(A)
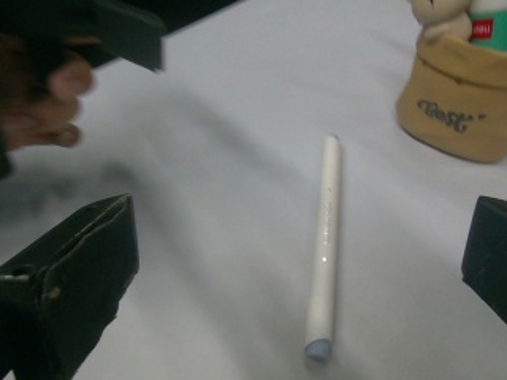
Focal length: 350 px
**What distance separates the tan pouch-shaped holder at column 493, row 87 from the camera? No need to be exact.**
17 centimeters, roughly.

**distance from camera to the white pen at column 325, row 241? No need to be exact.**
19 centimeters, roughly.

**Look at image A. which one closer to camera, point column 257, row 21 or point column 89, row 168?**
Point column 89, row 168 is closer.

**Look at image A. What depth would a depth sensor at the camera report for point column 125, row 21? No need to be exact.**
16 centimeters, roughly.

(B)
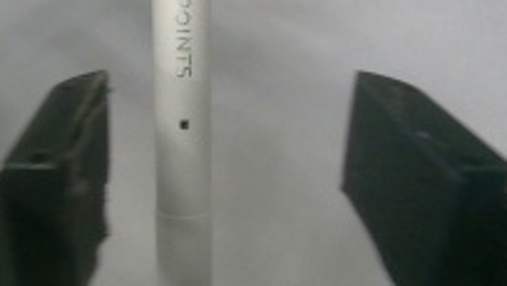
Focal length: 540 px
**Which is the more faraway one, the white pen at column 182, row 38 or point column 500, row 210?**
Farther: the white pen at column 182, row 38

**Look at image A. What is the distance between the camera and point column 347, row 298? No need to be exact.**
Point column 347, row 298 sits about 18 centimeters away.

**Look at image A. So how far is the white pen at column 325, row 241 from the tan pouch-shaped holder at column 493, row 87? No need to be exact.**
12 centimeters or so.

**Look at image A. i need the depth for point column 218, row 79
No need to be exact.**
Somewhere near 33 centimeters.

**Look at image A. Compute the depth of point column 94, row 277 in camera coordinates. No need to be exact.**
About 7 centimeters from the camera.

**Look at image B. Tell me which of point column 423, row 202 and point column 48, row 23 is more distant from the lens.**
I think point column 48, row 23.

